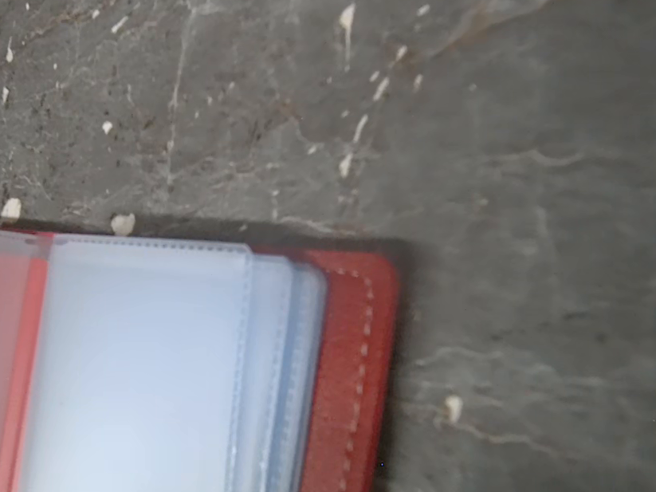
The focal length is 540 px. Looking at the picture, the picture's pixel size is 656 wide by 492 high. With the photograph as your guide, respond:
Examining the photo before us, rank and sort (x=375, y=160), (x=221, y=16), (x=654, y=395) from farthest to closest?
(x=221, y=16) > (x=375, y=160) > (x=654, y=395)

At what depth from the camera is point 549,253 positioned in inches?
3.47

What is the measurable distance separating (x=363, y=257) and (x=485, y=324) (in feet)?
0.07

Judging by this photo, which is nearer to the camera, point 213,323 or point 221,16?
point 213,323

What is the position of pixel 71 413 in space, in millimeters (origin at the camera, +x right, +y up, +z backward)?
(-56, -34, -105)

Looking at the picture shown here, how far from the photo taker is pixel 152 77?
0.431ft

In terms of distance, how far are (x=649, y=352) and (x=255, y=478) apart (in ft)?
0.19

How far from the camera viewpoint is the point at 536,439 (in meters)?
0.08

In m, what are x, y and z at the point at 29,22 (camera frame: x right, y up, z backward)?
(-0.094, 0.066, -0.160)

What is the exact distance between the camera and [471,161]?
0.313 ft

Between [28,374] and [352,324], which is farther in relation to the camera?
[28,374]

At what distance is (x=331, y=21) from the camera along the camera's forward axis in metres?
0.11

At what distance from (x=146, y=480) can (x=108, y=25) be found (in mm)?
112

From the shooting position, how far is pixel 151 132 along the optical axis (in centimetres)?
12.8

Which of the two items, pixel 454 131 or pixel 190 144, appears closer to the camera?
pixel 454 131

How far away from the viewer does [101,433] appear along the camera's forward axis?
101 millimetres

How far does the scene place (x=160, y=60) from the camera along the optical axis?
0.430ft

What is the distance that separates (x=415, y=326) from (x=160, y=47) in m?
0.09

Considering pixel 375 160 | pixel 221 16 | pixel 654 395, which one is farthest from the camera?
pixel 221 16

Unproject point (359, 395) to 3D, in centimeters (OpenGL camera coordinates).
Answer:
(0.4, -2.3, -8.7)

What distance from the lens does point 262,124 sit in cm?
11.4
